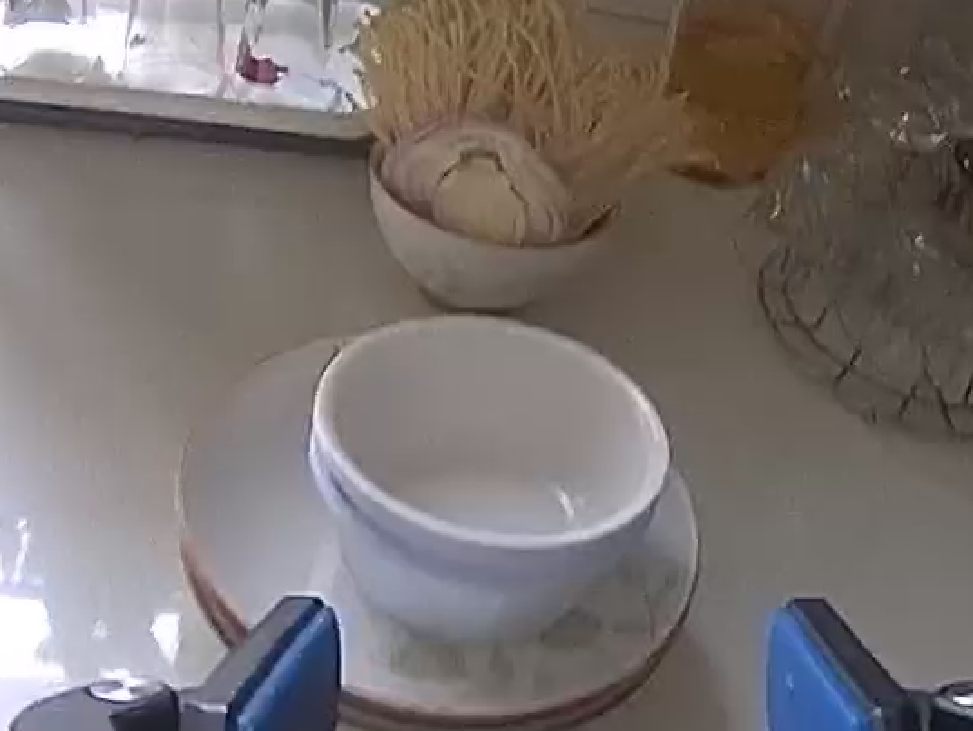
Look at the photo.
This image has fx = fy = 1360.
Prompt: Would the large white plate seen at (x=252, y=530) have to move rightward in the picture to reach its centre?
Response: yes

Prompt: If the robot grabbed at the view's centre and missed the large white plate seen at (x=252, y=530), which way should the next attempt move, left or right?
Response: left

